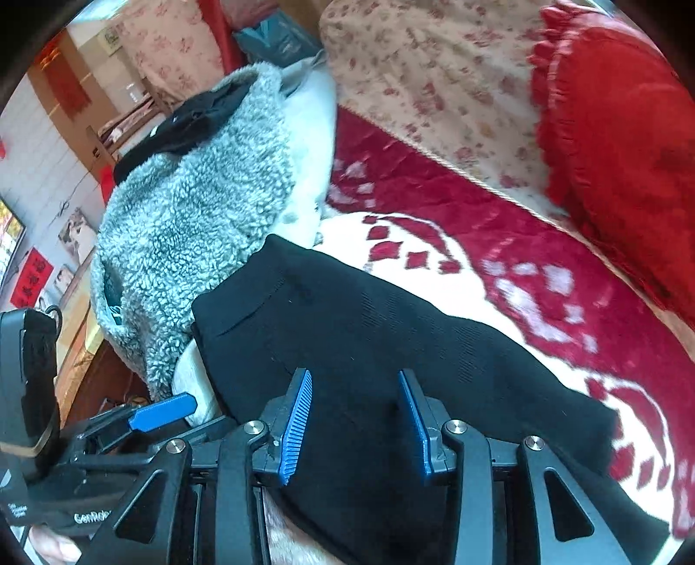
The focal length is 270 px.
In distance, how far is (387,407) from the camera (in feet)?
0.44

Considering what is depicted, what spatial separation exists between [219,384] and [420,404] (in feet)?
0.46

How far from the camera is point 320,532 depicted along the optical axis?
0.11 meters

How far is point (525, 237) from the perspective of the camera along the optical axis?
19.5 cm

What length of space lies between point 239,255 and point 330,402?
0.585 feet

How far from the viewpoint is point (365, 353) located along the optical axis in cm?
15.4

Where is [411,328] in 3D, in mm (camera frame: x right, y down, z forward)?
(36, 12, 152)

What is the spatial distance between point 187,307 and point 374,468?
21.6 cm

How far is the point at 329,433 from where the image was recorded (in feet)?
0.46

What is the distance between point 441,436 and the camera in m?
0.07

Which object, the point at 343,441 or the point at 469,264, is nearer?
the point at 343,441

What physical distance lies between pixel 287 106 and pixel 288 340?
1.075 ft

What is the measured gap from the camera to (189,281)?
0.23m

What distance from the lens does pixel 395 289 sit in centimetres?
17.5

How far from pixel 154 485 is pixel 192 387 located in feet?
0.61

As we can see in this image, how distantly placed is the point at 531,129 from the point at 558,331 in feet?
0.96

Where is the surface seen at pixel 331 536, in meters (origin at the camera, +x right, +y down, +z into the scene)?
(-0.010, 0.124, 0.107)

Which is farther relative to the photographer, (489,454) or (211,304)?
(211,304)

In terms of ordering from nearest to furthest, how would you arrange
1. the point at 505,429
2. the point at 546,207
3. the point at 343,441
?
the point at 505,429 < the point at 343,441 < the point at 546,207

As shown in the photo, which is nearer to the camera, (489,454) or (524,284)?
(489,454)

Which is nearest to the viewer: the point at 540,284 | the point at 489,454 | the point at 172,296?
the point at 489,454

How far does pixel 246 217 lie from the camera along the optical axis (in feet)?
0.81

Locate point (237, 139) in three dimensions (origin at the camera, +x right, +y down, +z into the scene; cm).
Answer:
(-12.9, -19.5, 24.5)
